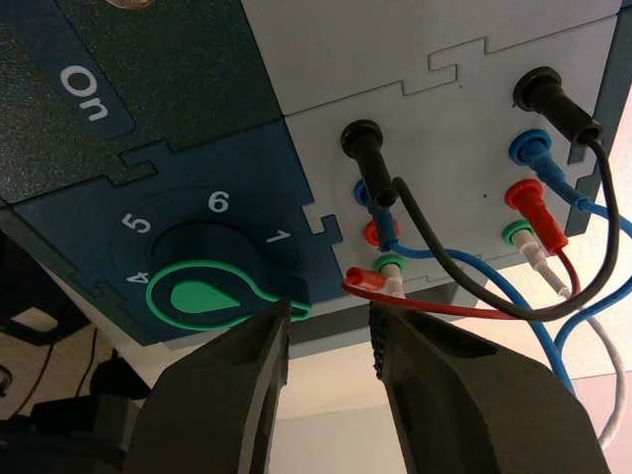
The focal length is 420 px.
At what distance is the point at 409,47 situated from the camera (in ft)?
0.40

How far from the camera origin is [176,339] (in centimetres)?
21.7

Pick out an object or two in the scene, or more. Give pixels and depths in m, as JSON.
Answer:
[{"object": "knob", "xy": [206, 294], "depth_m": 0.159}]

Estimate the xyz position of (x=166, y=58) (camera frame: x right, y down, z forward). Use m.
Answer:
(-0.042, -0.050, 0.116)

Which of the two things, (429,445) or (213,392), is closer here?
(213,392)

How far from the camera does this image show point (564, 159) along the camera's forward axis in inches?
6.29

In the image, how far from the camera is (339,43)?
0.392ft

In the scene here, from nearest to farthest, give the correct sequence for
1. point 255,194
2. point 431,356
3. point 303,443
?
point 431,356 < point 255,194 < point 303,443

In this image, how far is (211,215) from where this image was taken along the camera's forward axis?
16.0 cm

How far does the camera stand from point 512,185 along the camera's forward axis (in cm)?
16.6

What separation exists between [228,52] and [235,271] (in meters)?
0.07

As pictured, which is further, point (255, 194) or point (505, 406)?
point (255, 194)

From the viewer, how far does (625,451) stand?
501 millimetres

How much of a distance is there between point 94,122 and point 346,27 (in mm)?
81

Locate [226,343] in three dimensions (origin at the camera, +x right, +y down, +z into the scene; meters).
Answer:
(-0.020, 0.024, 0.095)

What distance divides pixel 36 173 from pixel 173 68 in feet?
0.20

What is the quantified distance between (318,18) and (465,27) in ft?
0.14

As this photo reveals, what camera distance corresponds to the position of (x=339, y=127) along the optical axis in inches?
5.46
